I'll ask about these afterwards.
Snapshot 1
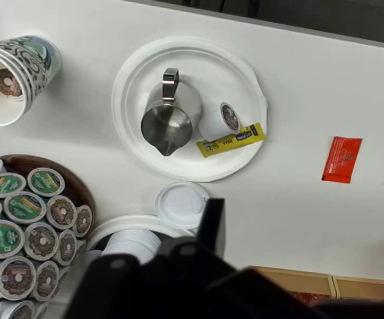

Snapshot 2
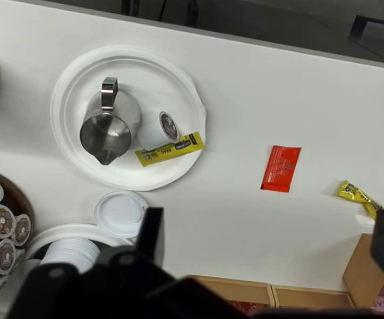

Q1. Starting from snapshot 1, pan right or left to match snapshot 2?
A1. right

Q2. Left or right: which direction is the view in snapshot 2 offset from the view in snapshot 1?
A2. right

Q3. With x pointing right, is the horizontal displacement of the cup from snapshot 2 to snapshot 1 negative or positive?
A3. positive

